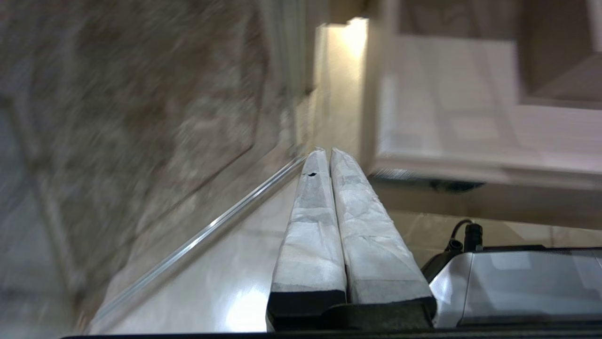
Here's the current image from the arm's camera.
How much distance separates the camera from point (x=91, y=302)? It's 55.7 centimetres away.
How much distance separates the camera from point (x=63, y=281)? It's 57.1 centimetres away.
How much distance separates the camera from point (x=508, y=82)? It's 38.5 centimetres away.
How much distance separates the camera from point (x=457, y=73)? It's 39.8 centimetres away.
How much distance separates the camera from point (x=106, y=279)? It's 56.8 centimetres away.
